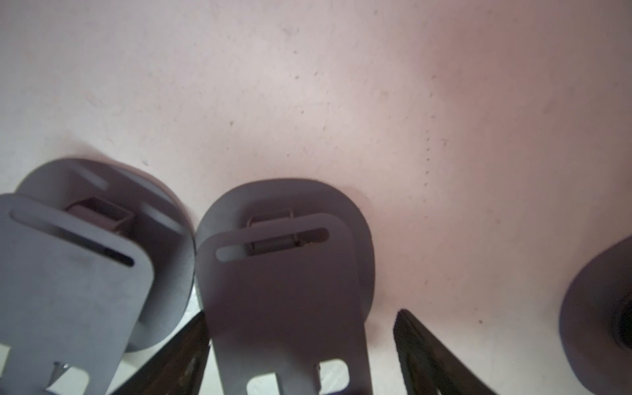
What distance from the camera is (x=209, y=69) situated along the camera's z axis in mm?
92

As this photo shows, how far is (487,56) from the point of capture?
0.306ft

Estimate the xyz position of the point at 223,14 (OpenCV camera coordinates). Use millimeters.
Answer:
(-33, -69, 89)

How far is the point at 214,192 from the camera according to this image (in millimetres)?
99

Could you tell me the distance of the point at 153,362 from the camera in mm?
68

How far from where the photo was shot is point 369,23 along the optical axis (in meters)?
0.091

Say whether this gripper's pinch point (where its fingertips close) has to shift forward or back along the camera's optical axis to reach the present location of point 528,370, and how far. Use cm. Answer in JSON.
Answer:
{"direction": "forward", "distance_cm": 1.8}

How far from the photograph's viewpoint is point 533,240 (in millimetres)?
104

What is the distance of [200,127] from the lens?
0.311 ft

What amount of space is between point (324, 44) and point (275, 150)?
0.045 metres

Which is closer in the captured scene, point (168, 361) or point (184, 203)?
point (168, 361)

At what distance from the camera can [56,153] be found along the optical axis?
0.095 meters

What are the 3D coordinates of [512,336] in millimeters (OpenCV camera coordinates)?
(104, 65, 110)

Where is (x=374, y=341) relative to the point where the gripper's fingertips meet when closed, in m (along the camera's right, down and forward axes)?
(0.034, 0.016, 0.014)

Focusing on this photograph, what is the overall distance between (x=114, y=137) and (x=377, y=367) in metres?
0.158

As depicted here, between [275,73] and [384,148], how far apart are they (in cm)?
5.6

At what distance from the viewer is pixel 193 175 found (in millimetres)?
97

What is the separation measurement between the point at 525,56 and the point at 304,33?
9.4cm

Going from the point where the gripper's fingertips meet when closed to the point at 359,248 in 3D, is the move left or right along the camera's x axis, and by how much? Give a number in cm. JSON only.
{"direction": "right", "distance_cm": 2.4}

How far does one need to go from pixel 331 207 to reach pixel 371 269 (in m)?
0.033

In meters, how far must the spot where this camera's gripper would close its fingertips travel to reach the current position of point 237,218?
0.052

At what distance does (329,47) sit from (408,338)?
11.2cm

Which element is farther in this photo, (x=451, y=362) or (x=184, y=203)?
(x=184, y=203)

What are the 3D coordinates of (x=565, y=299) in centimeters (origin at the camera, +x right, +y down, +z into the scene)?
(12.7, 4.6, 10.8)

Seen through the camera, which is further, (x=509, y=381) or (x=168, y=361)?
(x=509, y=381)
